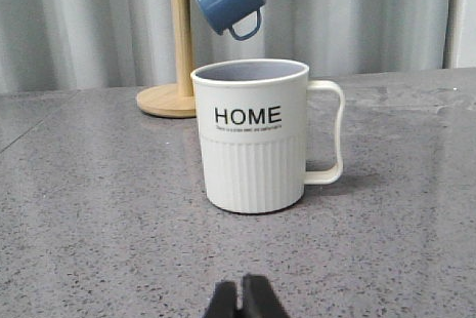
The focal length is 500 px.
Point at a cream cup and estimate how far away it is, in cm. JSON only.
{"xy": [253, 134], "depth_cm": 33.7}
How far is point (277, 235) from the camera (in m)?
0.334
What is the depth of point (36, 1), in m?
0.730
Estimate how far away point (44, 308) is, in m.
0.274
